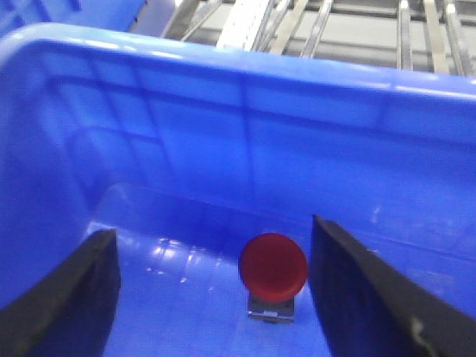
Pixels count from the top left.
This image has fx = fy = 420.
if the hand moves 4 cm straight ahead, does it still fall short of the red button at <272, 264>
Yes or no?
Yes.
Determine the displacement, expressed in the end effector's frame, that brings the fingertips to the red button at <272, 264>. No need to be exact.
Shift 3 cm right, 8 cm down and 10 cm forward.
